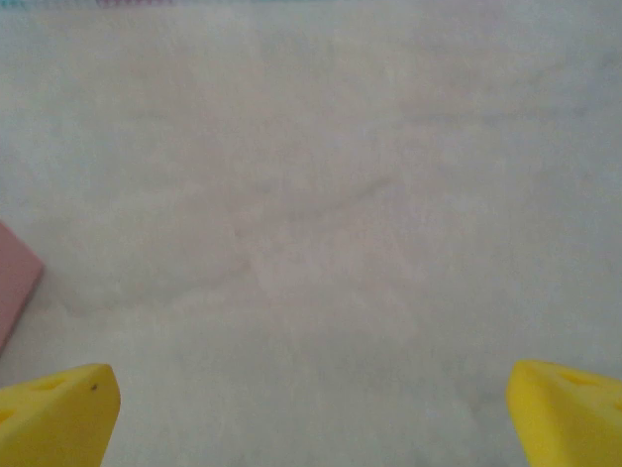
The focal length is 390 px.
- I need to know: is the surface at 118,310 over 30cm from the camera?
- No
